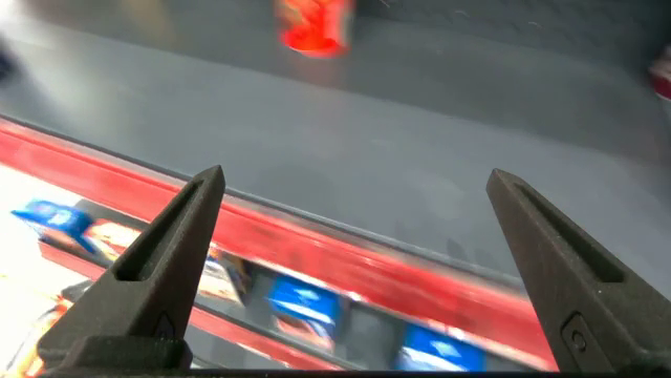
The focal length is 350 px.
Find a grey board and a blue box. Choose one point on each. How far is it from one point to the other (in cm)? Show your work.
Grey board: at (364, 138), depth: about 29.0 cm
Blue box: at (306, 305), depth: about 45.7 cm
Offset in the image plane: about 20.5 cm
Depth offset = 45.7 - 29.0 = 16.7 cm
Straight-line distance = sqrt(offset in the image plane^2 + depth offset^2) = sqrt(20.5^2 + 16.7^2) = 26.4 cm
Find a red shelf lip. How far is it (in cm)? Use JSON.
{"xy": [474, 311], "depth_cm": 22.6}
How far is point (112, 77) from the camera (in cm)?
31.8
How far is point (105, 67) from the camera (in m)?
0.326
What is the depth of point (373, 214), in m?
0.245
